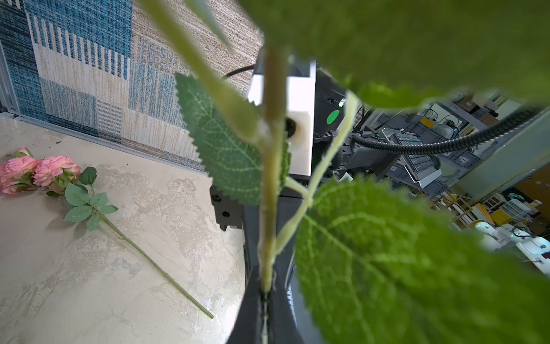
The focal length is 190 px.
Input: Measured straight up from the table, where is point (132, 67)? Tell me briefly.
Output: It's 8.7 inches up.
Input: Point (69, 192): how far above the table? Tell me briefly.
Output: Its height is 1.6 inches.
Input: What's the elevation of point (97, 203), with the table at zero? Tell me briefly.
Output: It's 1.3 inches up.
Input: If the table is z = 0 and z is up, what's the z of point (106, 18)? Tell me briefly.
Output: It's 12.0 inches up.
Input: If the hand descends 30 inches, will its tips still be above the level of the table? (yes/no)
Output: No.
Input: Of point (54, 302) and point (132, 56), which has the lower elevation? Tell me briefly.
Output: Point (54, 302) is lower.
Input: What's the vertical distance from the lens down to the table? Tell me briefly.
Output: The camera is at 18.7 inches.
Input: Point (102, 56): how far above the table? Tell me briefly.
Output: It's 8.5 inches up.
